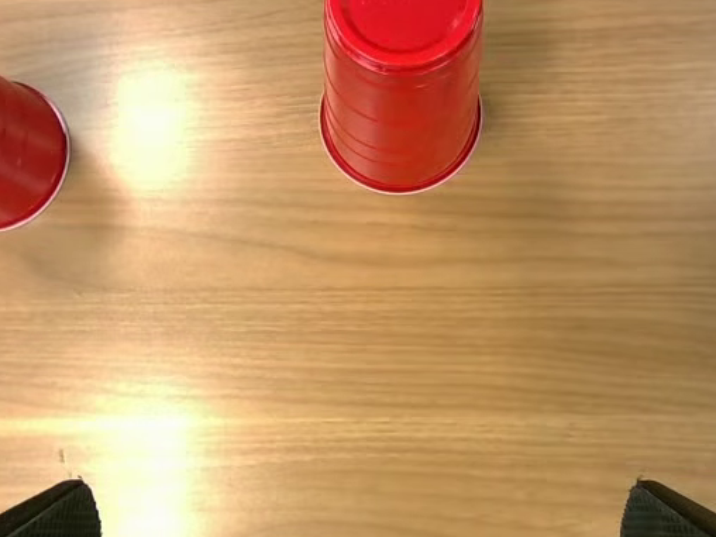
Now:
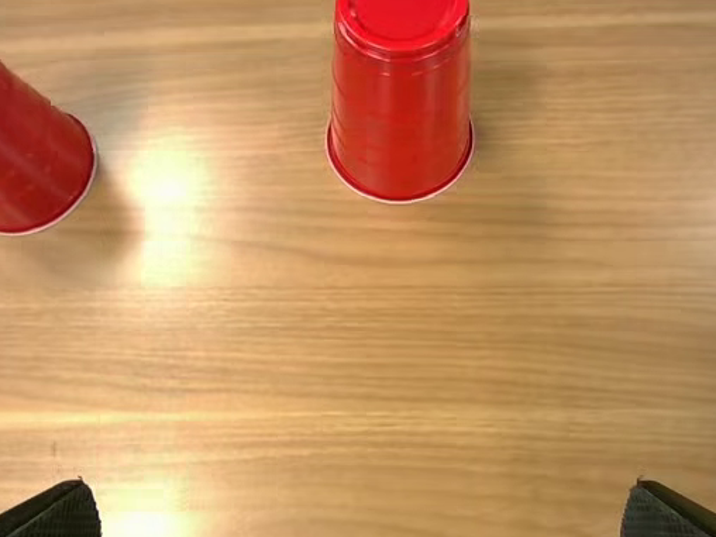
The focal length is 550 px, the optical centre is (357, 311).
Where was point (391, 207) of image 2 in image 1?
[390, 199]
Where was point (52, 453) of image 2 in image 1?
[60, 459]
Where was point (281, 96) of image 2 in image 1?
[267, 65]
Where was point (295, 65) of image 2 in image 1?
[281, 26]
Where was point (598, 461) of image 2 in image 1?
[593, 465]
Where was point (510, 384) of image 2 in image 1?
[511, 389]
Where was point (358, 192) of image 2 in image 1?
[355, 181]
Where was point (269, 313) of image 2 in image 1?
[266, 316]
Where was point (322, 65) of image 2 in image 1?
[311, 26]
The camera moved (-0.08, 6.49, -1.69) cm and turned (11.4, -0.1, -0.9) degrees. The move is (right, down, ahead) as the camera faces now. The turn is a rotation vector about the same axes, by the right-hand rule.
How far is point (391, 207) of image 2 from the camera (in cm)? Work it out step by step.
Match in image 1: (390, 199)
Lens distortion: small
Corrected for the turn = (390, 199) rotated by (-11.4, 0.1, 0.9) degrees = (391, 310)
Parallax in y = 310 − 207 = 103 px
Pixels from centre = 310 − 311 = -1 px
Depth = (focal length × move down − pixels from centre × move ahead) / parallax = (550 × 6.49 − (-1) × (-1.69)) / 103 = (3569.5 − 1.69) / 103 = 3567.81 / 103 = 34.6 cm
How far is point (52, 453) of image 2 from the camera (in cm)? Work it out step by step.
Match in image 1: (60, 459)
Lens distortion: small
Corrected for the turn = (60, 459) rotated by (-11.4, 0.1, 0.9) degrees = (35, 579)
Parallax in y = 579 − 453 = 126 px
Pixels from centre = 579 − 311 = 268 px
Depth = (focal length × move down − pixels from centre × move ahead) / parallax = (550 × 6.49 − 268 × (-1.69)) / 126 = (3569.5 − (-452.92)) / 126 = 4022.42 / 126 = 31.9 cm
